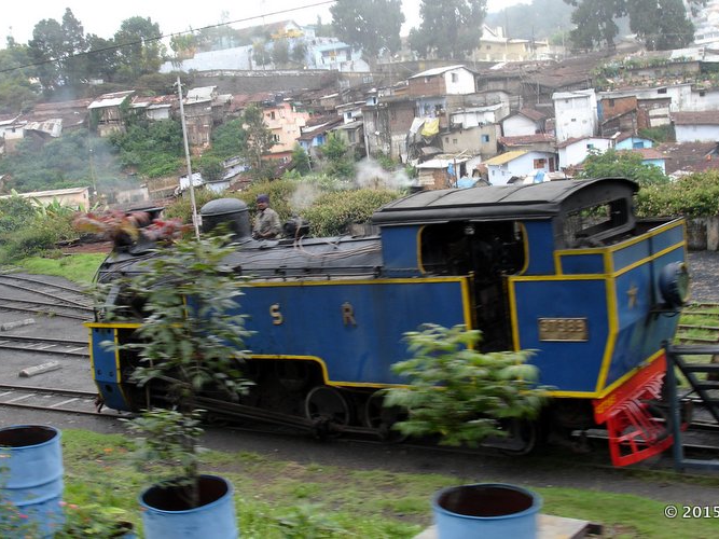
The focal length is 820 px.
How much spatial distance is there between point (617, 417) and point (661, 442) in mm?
611

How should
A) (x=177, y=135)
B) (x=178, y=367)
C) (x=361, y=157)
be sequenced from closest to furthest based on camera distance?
(x=178, y=367)
(x=361, y=157)
(x=177, y=135)

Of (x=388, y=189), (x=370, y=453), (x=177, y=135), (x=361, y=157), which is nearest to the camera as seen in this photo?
(x=370, y=453)

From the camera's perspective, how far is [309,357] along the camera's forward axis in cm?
906

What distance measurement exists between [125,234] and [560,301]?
12.5ft

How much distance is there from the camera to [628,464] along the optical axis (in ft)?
24.7

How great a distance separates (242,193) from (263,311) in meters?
20.7

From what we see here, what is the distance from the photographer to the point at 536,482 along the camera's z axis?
302 inches

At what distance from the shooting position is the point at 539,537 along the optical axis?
17.3 feet

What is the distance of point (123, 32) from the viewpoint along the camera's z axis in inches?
2612

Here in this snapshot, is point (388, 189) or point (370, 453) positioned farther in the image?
point (388, 189)

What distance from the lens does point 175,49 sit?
71.7 m

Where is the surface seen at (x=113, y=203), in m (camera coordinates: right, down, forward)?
(-13.63, -3.68, 45.57)

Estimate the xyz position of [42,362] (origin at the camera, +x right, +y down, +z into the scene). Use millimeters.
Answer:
(-5889, 1733, 15282)

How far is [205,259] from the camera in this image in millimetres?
5156

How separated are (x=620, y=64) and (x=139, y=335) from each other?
5514cm

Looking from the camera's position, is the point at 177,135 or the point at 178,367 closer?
the point at 178,367

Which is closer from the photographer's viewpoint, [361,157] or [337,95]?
[361,157]

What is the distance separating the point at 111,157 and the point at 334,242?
45.5m

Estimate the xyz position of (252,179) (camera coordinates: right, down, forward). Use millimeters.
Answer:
(-5174, -4364, 39752)

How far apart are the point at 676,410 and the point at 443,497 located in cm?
415

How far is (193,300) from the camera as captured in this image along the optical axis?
519 cm

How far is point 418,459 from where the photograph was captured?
8.64 metres
